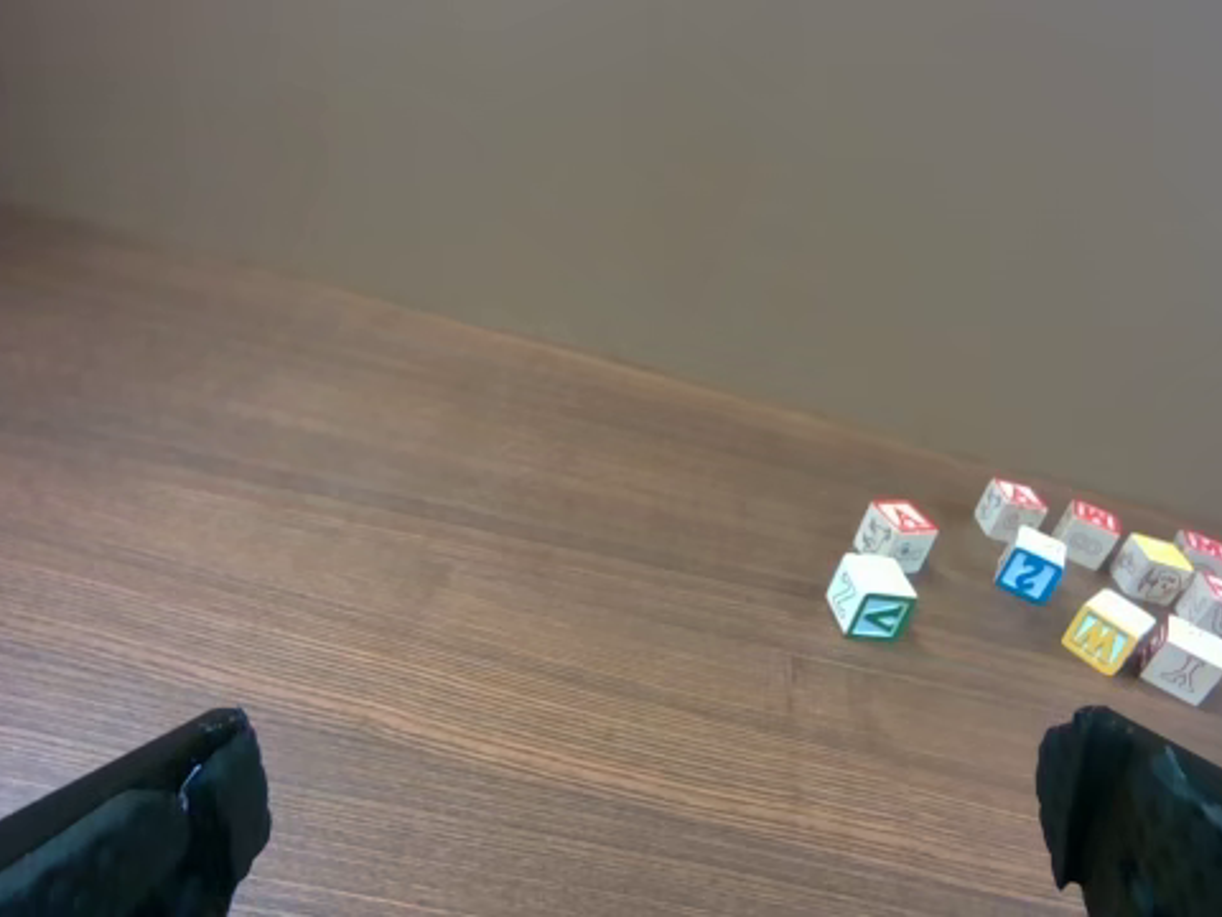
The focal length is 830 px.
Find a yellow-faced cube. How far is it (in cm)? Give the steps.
Location: (1108, 627)
Endpoints: (1085, 661), (1126, 603)
Span in pixels = √((1126 − 1085)² + (661 − 603)²) = 71 px
Physical span ≈ 3.8 cm
Depth = focal length × physical span ÷ span in pixels = 830 × 3.8 ÷ 71 = 44.4 cm
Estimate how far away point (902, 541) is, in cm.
45.8
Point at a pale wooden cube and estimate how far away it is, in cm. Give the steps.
Location: (1011, 508)
Endpoints: (985, 533), (1030, 487)
Span in pixels = √((1030 − 985)² + (533 − 487)²) = 64 px
Physical span ≈ 4.1 cm
Depth = focal length × physical span ÷ span in pixels = 830 × 4.1 ÷ 64 = 53.2 cm
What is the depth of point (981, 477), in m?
0.613
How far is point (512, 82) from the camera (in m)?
0.540
